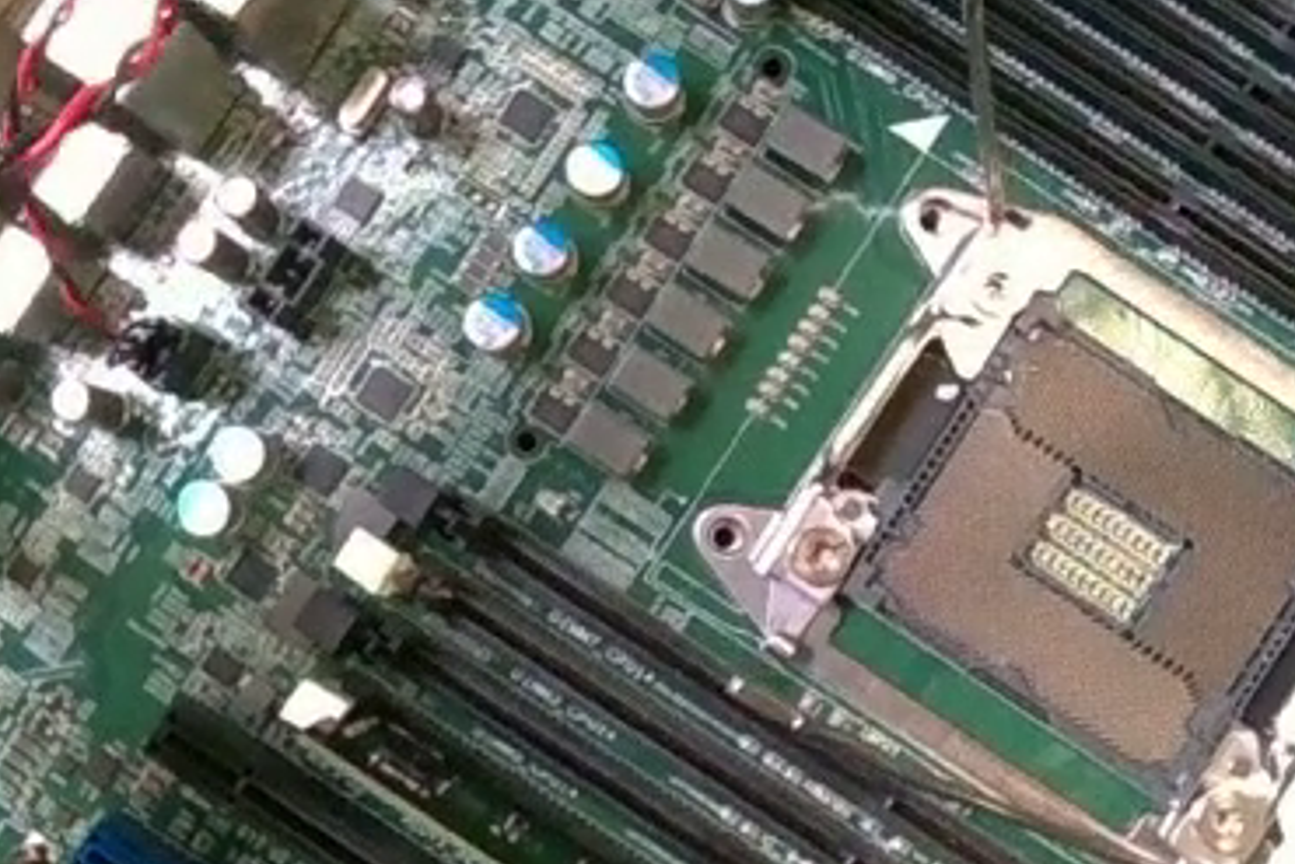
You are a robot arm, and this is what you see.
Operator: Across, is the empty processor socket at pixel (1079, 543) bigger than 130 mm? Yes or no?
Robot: No.
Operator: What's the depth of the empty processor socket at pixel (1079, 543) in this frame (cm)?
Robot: 20.3 cm, roughly.
